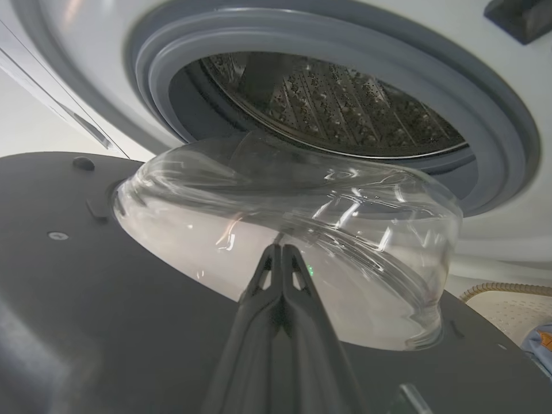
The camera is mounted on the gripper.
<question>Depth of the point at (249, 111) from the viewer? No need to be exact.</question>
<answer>16 in, roughly.</answer>
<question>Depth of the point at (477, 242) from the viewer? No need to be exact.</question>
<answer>13 in, roughly.</answer>
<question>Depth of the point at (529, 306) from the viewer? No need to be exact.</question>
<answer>16 in, roughly.</answer>
